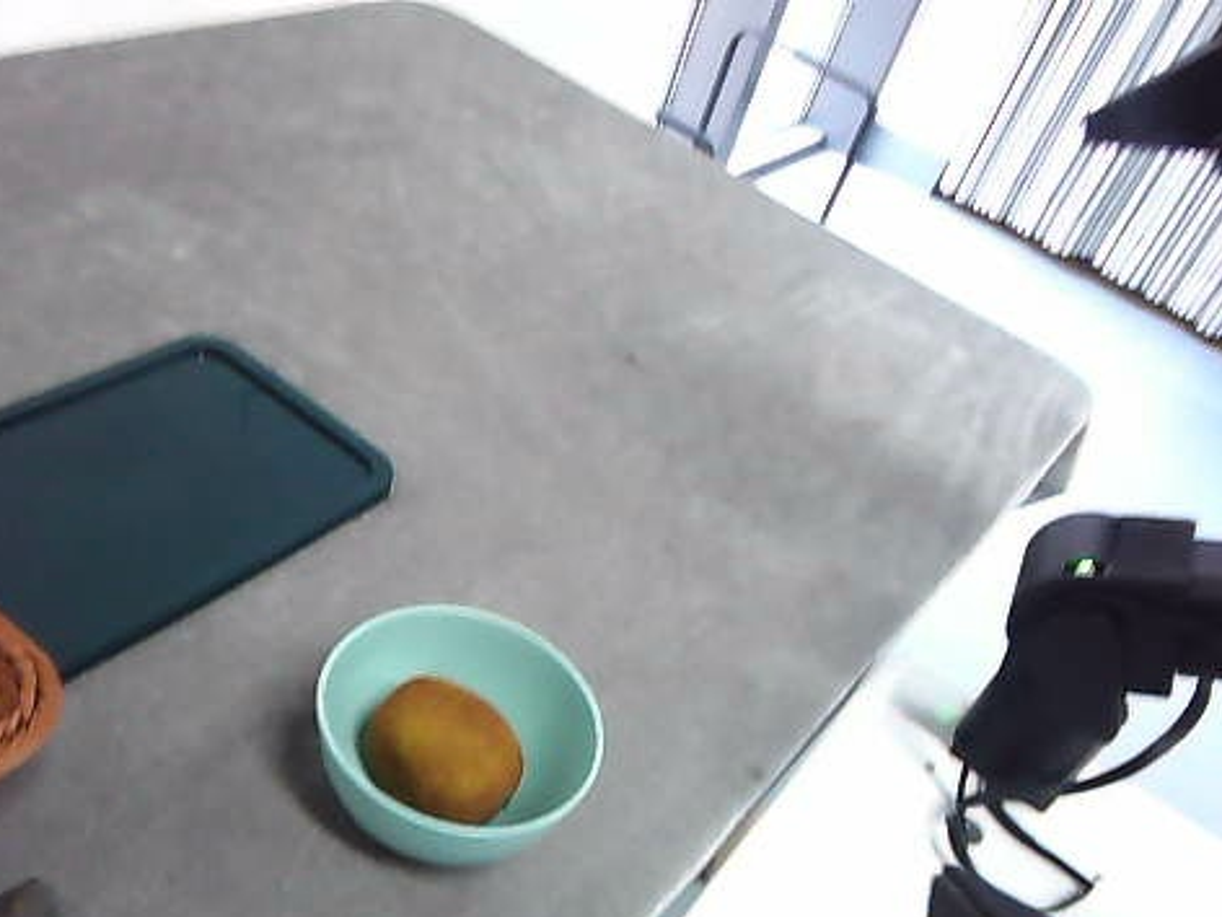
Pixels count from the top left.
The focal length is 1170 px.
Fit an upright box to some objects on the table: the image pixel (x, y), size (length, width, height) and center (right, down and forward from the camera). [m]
mint green bowl: [555, 713]; [0.118, 0.116, 0.050]; [-0.067, 0.125, 0.490] m

